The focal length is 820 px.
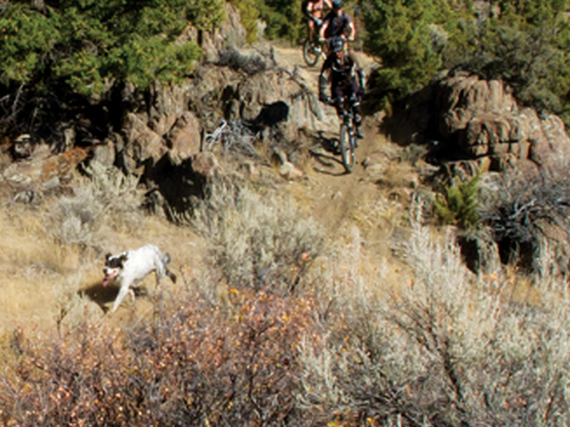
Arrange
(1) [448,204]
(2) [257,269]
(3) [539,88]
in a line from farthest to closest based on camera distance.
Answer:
(3) [539,88]
(1) [448,204]
(2) [257,269]

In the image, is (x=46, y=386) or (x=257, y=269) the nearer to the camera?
(x=46, y=386)

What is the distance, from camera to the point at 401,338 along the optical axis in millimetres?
4468

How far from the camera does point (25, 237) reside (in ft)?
37.1

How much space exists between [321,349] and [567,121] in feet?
56.4

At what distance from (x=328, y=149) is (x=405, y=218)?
104 inches

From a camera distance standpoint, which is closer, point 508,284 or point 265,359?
point 265,359

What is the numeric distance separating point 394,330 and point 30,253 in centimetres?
701

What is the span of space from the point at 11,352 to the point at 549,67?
14.1 m

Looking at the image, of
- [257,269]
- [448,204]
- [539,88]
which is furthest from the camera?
[539,88]

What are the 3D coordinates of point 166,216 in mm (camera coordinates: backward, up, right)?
(-13181, -58, -1935)

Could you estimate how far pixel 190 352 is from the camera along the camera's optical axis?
4006mm

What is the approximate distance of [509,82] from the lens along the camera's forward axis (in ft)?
56.3

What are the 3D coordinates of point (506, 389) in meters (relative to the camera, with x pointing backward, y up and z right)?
(-4.08, -0.79, 0.97)

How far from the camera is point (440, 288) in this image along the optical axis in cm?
433

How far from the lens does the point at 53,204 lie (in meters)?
12.8

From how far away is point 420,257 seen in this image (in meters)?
4.52

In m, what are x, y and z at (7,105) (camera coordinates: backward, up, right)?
(-18.11, 2.51, -6.43)

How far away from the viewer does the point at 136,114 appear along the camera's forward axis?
53.5ft

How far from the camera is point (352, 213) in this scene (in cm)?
1444

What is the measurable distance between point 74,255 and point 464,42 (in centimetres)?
1363

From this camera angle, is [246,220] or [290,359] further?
[246,220]

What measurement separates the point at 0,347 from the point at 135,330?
2665mm
